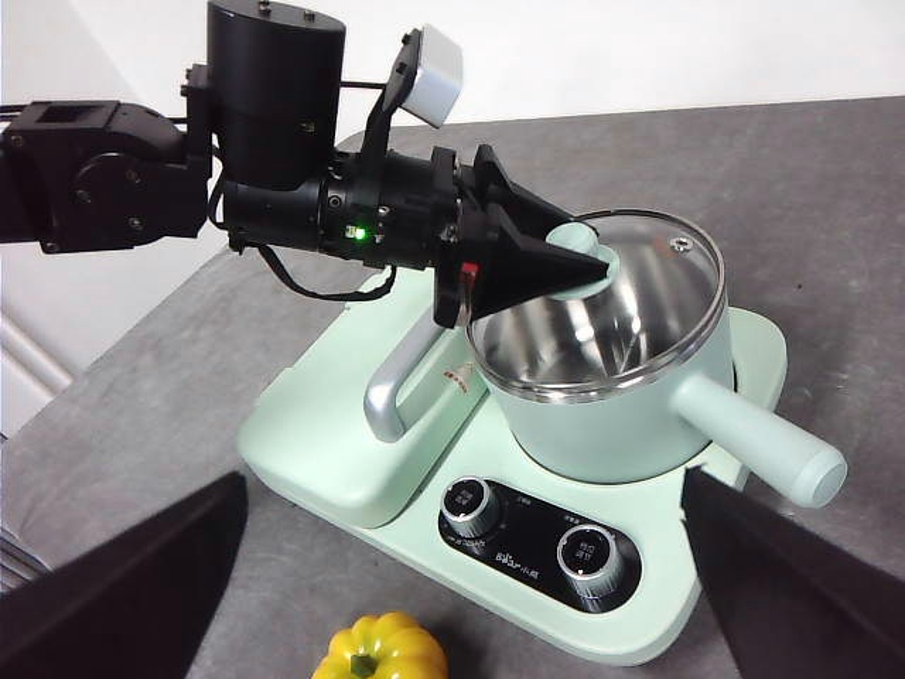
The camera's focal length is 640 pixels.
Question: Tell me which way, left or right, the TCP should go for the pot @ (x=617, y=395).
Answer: right

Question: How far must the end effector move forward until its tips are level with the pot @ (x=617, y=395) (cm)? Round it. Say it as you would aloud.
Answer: twenty centimetres

